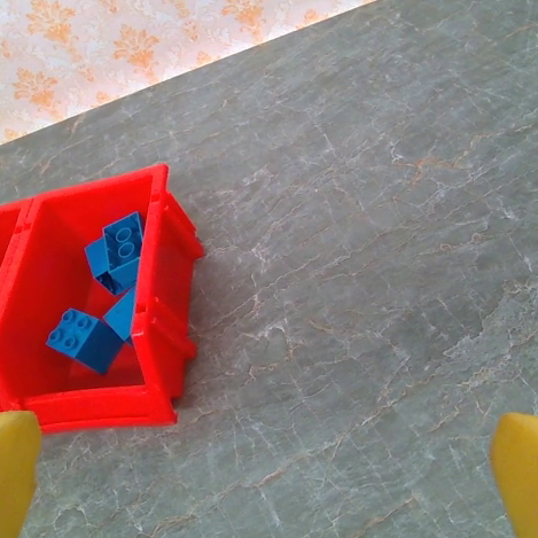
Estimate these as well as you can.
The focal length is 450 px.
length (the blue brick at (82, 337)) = 5 centimetres
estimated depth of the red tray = 33 centimetres
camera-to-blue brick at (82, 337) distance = 32 centimetres
